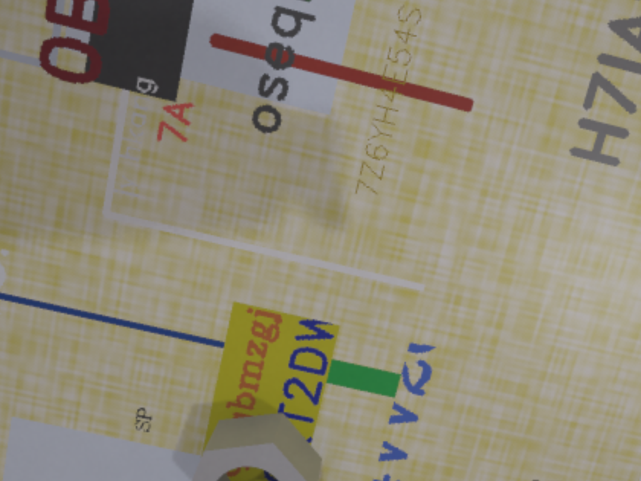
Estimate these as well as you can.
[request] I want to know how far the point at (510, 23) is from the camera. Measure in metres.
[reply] 0.205 m.
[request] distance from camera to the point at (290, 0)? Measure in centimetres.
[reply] 21.0 cm.
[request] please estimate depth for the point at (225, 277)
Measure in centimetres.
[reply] 23.3 cm.
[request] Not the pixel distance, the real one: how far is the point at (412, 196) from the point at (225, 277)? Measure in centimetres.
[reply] 6.8 cm.
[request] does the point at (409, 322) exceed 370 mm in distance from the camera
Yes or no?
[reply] No.
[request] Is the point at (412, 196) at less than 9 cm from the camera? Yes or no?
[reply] No.
